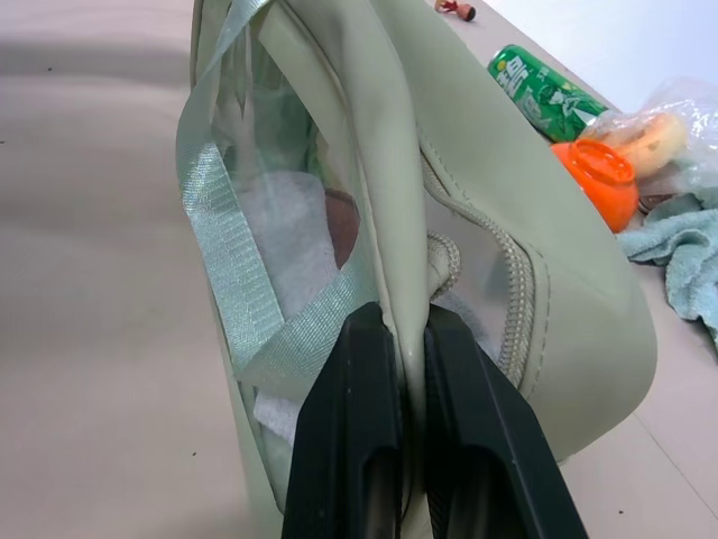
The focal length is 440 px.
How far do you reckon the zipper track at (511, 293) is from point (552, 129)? roughly 46.8cm
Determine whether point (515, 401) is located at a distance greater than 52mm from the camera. yes
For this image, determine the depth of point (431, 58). roughly 12.3cm
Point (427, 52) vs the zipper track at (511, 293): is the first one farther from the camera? yes
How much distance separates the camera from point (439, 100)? roughly 12.0cm
